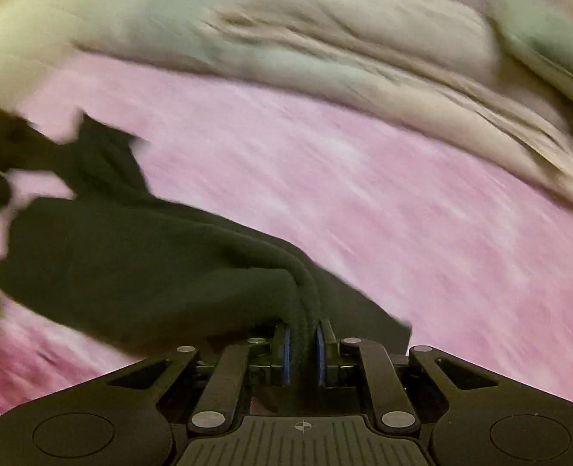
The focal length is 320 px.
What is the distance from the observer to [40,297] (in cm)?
27.5

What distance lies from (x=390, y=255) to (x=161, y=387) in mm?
405

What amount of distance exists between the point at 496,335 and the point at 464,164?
0.32 m

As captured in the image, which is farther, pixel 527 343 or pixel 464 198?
pixel 464 198

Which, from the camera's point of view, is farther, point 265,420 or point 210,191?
point 210,191

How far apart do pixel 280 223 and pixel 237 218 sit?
6.1 cm

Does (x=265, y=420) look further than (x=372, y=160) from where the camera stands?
No

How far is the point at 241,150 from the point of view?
52.4 cm

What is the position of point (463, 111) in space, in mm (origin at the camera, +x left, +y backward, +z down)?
(-311, -483, -221)

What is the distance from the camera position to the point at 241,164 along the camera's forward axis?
1.669 ft

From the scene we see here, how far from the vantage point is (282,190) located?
483mm

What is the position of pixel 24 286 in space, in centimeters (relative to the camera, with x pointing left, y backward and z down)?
(30.3, -27.6, 5.7)

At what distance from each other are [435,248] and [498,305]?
5.22 inches

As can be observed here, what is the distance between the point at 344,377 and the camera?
0.09 meters

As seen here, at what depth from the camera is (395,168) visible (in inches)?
20.22

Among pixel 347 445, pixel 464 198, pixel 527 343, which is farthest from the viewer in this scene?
pixel 464 198

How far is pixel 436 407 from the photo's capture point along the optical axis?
0.200 ft

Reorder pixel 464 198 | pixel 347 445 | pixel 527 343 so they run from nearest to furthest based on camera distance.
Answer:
pixel 347 445, pixel 527 343, pixel 464 198

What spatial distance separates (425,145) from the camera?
543 millimetres

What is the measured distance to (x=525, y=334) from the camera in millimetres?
366

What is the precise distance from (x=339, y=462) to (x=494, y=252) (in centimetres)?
51.0

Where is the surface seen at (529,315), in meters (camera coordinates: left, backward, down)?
(-0.374, -0.380, 0.123)

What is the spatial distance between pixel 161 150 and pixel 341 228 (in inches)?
13.21
